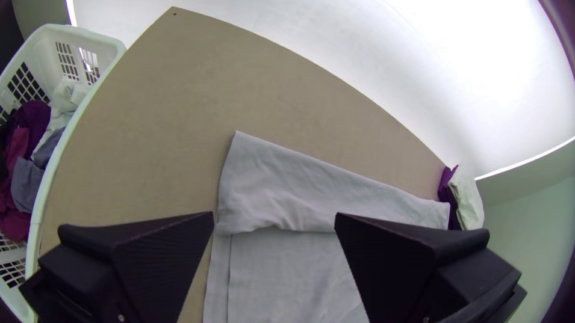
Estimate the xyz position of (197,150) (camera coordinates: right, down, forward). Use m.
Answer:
(-0.115, -0.015, 0.250)

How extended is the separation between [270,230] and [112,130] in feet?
0.832

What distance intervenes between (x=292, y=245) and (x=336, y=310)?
5.75 inches

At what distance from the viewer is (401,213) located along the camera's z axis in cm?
38.9

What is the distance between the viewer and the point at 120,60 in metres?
0.220

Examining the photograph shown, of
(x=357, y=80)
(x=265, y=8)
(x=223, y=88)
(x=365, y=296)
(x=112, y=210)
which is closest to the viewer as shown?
(x=365, y=296)

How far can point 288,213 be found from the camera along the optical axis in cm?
27.7

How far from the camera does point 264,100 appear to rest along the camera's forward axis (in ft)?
1.049

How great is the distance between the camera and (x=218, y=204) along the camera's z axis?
24.4cm

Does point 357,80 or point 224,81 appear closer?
point 224,81

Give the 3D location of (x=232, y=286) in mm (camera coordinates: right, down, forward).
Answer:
(-66, 155, 219)

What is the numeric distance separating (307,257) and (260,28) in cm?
45.3

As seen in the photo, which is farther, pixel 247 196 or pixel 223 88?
pixel 223 88

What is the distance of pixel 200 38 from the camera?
299 mm

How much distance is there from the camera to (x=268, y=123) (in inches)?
12.24

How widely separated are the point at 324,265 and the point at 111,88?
41.8 centimetres

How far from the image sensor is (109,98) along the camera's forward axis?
0.665ft

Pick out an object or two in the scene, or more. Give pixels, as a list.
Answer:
- white laundry basket (105,44)
